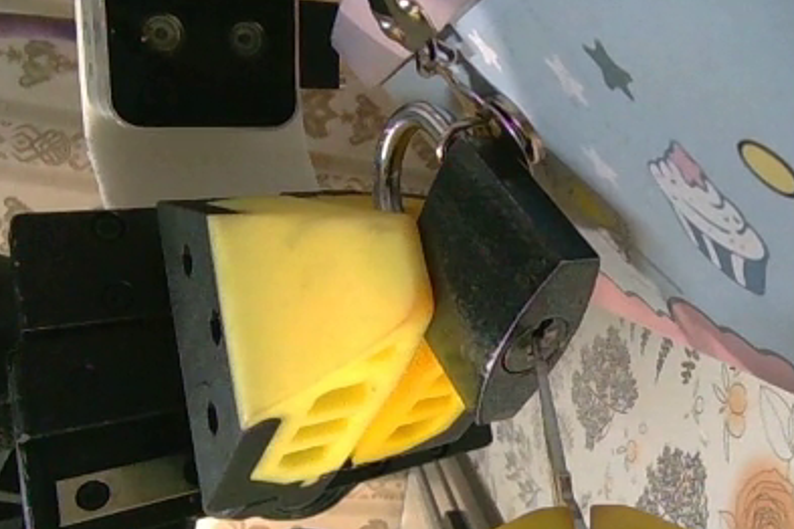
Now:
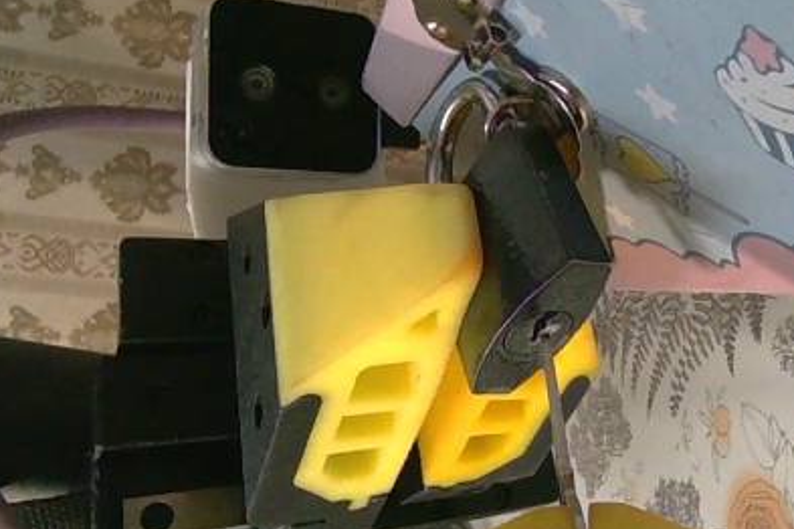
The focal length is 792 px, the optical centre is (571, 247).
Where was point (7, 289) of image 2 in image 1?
[1, 179]
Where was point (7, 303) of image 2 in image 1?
[1, 194]
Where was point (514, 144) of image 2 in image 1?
moved
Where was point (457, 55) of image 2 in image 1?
moved
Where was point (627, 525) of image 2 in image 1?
on the gripper
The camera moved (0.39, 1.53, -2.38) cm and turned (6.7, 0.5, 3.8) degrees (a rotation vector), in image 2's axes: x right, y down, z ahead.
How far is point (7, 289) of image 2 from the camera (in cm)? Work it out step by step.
In image 1: (1, 179)
Lens distortion: too large to triangulate
Depth by eye ≈ 67.3 cm
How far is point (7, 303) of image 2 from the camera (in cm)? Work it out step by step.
In image 1: (1, 194)
Lens distortion: too large to triangulate
Depth by eye ≈ 67.3 cm
